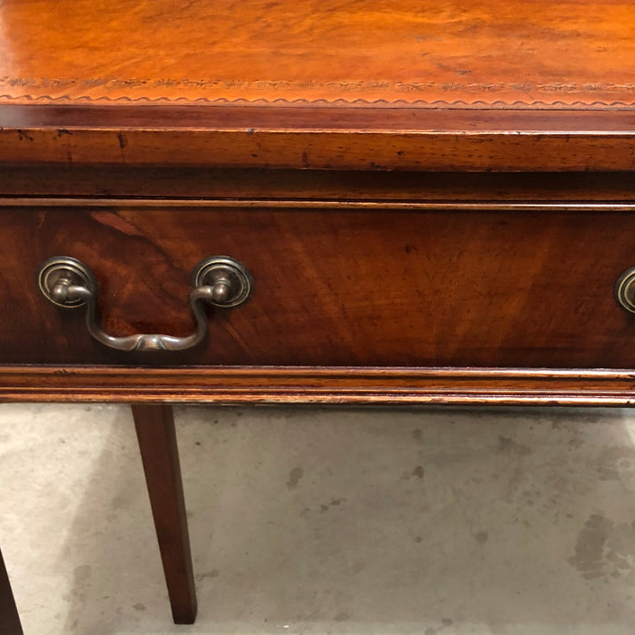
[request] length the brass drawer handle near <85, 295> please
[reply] 0.095 metres
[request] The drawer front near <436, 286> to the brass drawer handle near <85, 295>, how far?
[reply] 0.164 metres
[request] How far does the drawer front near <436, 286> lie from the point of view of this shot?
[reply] 0.682 metres
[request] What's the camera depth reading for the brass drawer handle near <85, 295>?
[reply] 0.668 metres
